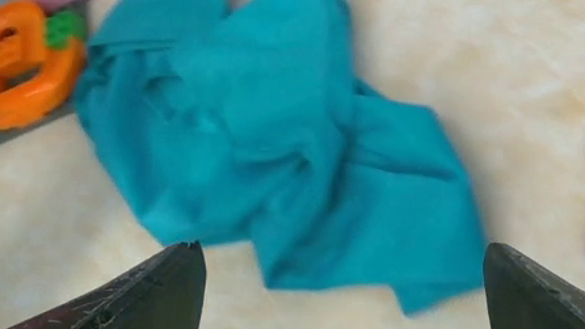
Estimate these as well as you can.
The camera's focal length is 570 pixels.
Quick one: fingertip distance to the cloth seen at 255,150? 27.4 centimeters.
